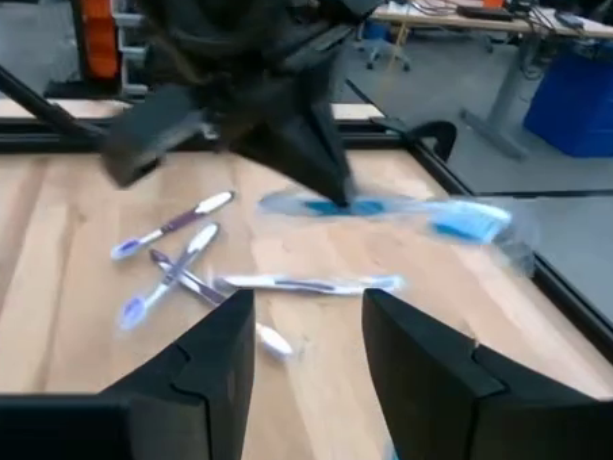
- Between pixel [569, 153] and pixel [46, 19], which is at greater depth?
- pixel [569, 153]
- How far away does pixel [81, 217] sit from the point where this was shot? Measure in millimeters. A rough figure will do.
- 469 mm
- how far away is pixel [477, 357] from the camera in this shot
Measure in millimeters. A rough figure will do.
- 71 mm
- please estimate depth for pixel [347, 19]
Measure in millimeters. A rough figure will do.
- 250 mm
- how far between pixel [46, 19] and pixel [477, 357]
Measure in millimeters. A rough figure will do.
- 2837 mm
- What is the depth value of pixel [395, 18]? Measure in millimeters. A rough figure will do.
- 2109 mm
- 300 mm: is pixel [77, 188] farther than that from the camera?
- yes
